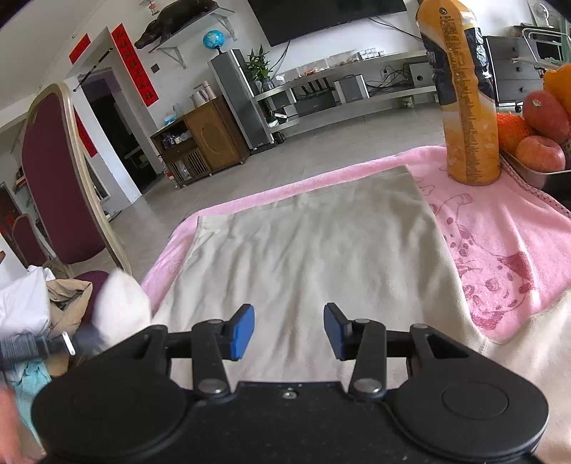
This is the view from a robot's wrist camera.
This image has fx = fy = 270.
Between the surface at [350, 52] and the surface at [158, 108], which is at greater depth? It's the surface at [158, 108].
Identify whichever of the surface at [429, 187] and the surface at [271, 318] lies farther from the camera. The surface at [429, 187].
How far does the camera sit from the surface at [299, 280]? Approximately 1.0 feet.
